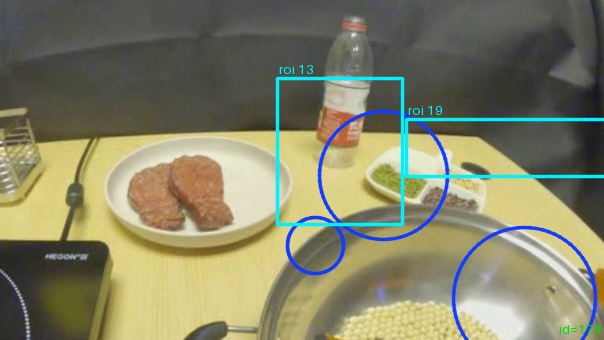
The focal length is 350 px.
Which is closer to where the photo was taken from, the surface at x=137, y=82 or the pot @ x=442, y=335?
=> The pot @ x=442, y=335 is nearer the lens.
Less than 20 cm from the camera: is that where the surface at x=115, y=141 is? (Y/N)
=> N.
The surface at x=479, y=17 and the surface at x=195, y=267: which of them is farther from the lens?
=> The surface at x=479, y=17 sits farther back.
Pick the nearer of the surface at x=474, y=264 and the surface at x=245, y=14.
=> The surface at x=474, y=264.
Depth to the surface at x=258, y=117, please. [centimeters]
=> It's roughly 55.7 cm from the lens.
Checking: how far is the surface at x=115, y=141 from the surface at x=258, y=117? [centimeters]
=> Close to 23.6 cm.
